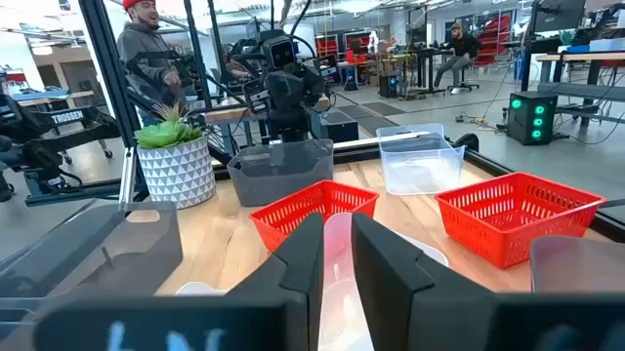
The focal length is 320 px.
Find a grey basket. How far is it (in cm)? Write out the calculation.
Position in the image: (271, 170)
Endpoints: (234, 182), (332, 157)
Size in pixels = √((332 - 234)² + (182 - 157)²) = 101 px
Actual size ≈ 18.6 cm
Distance = focal length × actual size / size in pixels = 320 × 18.6 / 101 = 58.9 cm
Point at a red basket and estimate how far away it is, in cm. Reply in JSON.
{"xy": [518, 208], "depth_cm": 46.3}
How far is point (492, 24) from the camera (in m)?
4.620
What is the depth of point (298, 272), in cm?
6.7
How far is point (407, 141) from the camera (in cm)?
70.8
